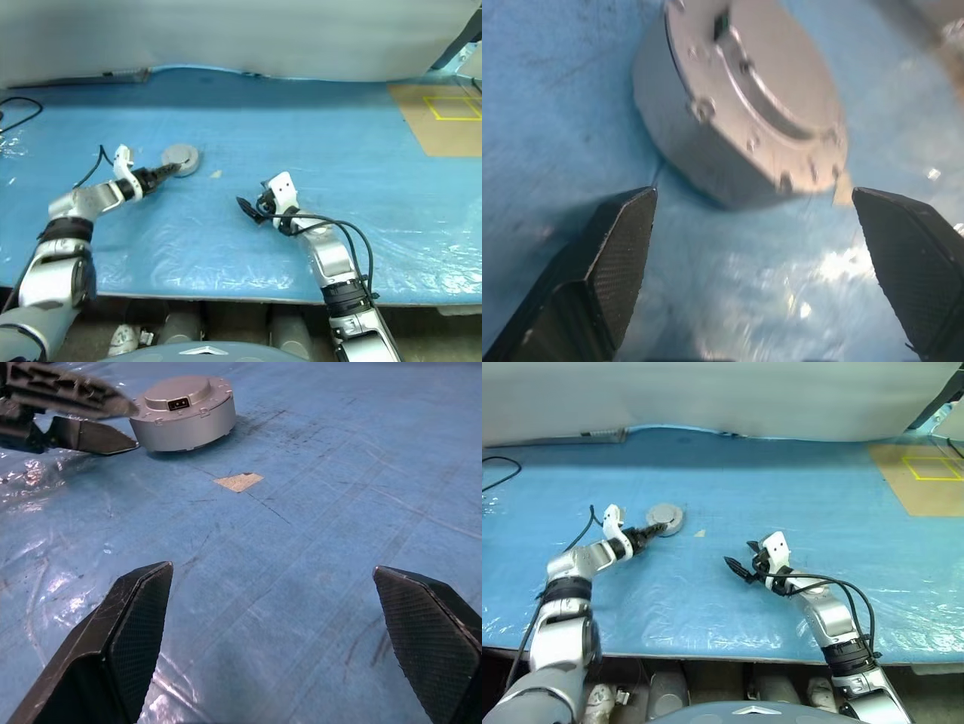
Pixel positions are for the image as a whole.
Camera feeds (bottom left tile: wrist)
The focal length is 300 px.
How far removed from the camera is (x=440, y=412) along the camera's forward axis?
0.786ft

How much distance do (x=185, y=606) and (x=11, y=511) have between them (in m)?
0.181

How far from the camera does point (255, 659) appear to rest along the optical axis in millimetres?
119

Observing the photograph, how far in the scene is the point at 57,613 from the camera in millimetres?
151

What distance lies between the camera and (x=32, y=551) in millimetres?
190

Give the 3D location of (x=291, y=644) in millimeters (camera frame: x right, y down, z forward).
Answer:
(22, 41, 122)

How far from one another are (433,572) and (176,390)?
0.215 meters

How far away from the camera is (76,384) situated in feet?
0.667

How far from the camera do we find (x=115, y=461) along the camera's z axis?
26.2 cm

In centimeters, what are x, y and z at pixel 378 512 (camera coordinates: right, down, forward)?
(8.0, -1.8, 16.9)

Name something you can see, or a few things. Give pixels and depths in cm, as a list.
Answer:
- lid (178, 392): 23.0 cm

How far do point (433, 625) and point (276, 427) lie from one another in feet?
0.752

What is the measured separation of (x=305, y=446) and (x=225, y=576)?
135mm

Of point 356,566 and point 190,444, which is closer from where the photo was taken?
point 356,566

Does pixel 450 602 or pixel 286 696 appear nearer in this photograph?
pixel 450 602

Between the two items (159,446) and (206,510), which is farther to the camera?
(159,446)

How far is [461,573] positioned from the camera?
0.134 m

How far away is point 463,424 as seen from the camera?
223 millimetres
